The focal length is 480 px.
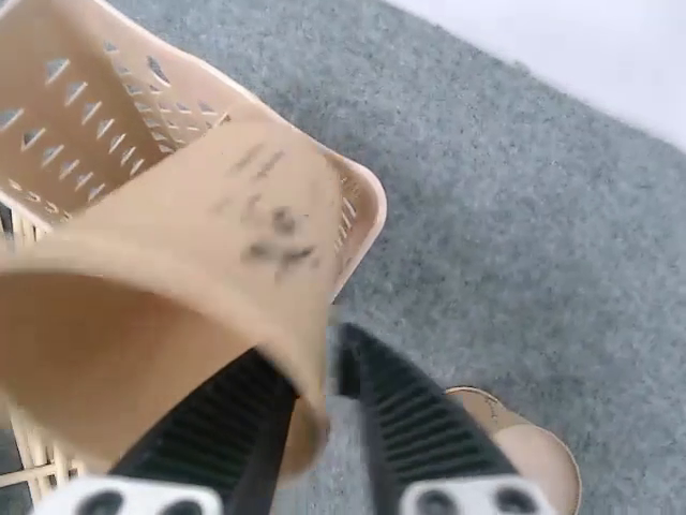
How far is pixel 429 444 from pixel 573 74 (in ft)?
1.23

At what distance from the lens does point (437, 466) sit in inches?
3.34

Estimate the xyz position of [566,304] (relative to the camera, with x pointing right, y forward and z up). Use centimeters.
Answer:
(14.6, 33.1, -3.1)

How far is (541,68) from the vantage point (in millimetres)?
378

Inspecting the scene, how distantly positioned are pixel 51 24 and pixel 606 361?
35.8 centimetres

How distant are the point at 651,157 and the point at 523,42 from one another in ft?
0.43

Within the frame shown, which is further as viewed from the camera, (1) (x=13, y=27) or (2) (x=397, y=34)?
(2) (x=397, y=34)

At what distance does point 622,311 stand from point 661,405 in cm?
6.5

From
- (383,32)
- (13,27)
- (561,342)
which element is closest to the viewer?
(13,27)

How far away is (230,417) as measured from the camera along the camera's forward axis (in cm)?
9.6

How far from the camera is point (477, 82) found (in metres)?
0.37

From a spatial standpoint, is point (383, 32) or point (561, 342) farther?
point (383, 32)

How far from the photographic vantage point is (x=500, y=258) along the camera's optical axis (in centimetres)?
33.5

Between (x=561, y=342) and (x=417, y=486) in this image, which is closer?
(x=417, y=486)

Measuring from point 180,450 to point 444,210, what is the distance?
279 millimetres

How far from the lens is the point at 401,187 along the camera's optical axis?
13.37 inches

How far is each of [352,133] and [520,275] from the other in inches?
6.07

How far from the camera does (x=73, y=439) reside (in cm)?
12.5

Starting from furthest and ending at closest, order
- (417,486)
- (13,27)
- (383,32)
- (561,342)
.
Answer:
(383,32) → (561,342) → (13,27) → (417,486)

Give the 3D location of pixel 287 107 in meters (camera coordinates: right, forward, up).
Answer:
(-0.046, 0.344, 0.107)

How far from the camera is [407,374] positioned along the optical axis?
0.11 m

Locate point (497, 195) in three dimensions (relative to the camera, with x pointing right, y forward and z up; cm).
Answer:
(10.4, 34.6, 4.5)

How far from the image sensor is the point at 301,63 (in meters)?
0.35
